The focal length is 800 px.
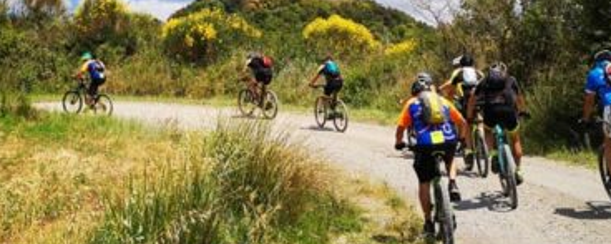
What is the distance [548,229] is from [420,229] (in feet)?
4.77

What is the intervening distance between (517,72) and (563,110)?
423 cm

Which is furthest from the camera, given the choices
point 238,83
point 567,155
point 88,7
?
point 88,7

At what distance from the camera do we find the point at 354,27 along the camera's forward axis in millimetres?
44416

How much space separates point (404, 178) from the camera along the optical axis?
1229 centimetres

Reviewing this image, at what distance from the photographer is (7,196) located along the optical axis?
19.8ft

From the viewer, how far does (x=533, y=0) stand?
1948 cm

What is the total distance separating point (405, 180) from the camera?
1216 cm

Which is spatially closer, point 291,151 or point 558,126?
point 291,151

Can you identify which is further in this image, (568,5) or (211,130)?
(568,5)

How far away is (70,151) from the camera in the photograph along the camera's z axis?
1243 centimetres

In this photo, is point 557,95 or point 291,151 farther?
point 557,95

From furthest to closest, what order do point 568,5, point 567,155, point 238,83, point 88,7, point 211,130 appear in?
point 88,7
point 238,83
point 568,5
point 567,155
point 211,130

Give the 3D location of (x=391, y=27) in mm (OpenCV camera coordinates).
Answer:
(6679, -7391, 62424)

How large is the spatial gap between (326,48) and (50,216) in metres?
25.5

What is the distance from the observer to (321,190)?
10.2 metres

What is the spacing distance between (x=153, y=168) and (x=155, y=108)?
17130 mm

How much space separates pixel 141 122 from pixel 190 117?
3.19 metres

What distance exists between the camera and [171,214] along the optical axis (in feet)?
21.3

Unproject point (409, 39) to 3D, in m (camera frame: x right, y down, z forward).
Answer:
(3.87, -3.09, 29.77)

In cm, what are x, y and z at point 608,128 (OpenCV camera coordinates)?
(361, 8, 947)

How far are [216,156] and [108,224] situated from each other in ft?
7.42

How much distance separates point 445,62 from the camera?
22486 millimetres
